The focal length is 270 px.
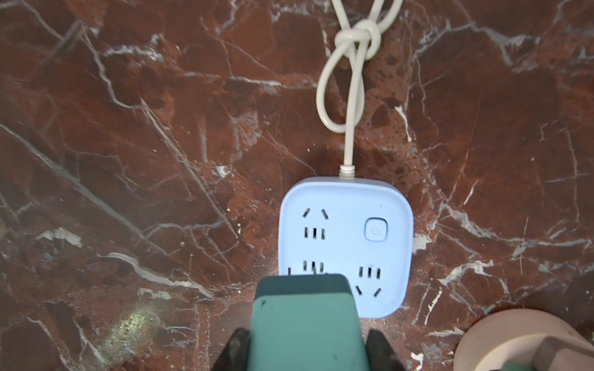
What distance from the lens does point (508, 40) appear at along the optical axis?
0.182m

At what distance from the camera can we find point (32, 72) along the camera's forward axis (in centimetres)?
25.5

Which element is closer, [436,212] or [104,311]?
[436,212]

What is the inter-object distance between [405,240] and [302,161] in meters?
0.098

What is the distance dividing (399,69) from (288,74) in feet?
0.278

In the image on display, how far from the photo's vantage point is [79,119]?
0.254m

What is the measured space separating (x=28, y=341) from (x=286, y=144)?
37.5cm

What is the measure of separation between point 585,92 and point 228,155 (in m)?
0.267

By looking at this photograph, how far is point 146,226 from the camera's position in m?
0.259

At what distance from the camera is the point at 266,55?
0.214 metres

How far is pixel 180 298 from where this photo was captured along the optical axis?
266 mm

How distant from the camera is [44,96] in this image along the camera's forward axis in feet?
0.841

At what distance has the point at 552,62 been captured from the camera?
180 millimetres

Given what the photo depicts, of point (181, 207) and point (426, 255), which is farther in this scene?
point (181, 207)

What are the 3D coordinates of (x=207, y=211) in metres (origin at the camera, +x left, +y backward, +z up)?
(0.081, -0.245, -0.022)

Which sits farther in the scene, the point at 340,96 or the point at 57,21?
the point at 57,21

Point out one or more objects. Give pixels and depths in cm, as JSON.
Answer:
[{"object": "blue power strip", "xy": [345, 238], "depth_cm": 19.4}, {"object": "teal plug", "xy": [307, 344], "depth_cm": 8.8}]

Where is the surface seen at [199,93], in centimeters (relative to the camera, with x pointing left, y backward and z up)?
(8.2, -22.9, 7.2)
